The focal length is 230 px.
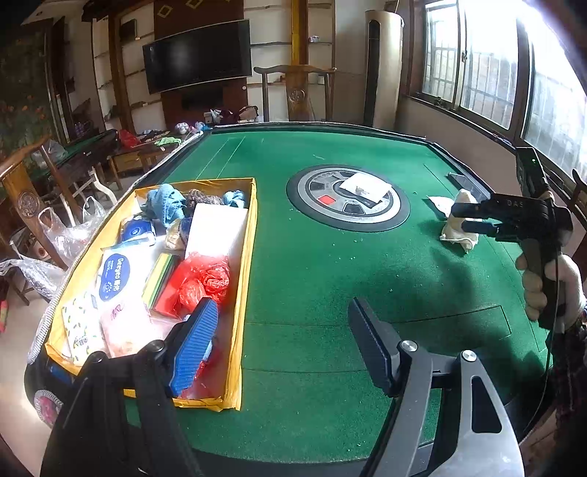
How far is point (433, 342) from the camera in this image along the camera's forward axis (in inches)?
7.17

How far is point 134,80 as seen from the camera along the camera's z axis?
1.794m

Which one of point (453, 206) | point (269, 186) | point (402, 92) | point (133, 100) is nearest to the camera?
point (453, 206)

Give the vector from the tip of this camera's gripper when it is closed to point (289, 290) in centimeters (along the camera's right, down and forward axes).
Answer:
(0.8, 1.7, 11.2)

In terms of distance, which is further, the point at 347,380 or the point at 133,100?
the point at 133,100

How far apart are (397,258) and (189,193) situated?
304 mm

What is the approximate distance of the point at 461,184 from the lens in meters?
0.428

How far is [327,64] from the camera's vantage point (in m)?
1.719

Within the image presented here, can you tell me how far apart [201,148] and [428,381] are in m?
0.690

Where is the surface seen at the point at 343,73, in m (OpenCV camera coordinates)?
(0.615, -1.672, 1.744)

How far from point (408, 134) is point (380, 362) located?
2.305 metres

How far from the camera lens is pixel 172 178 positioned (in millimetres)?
457

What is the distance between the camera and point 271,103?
218.5 cm

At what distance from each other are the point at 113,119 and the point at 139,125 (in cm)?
43.3

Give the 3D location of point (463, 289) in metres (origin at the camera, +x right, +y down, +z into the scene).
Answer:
(0.241, 0.064, 0.225)

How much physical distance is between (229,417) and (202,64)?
8.827ft

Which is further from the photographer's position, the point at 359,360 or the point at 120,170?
the point at 120,170

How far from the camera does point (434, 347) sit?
178 millimetres

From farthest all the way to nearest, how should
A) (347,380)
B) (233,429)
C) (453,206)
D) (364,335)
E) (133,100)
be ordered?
1. (133,100)
2. (453,206)
3. (347,380)
4. (233,429)
5. (364,335)

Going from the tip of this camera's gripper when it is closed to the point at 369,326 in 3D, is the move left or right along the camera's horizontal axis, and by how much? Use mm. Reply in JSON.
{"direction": "right", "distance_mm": 37}

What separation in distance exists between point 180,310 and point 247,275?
7.9cm

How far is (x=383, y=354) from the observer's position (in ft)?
0.227

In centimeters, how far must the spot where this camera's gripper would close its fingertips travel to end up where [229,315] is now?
9.6

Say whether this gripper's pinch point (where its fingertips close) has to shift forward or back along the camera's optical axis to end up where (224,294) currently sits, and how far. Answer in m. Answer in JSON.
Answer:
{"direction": "forward", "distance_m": 0.076}

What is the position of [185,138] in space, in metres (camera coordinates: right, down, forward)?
(-0.993, -1.060, 2.007)

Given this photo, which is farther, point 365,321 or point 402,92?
point 402,92
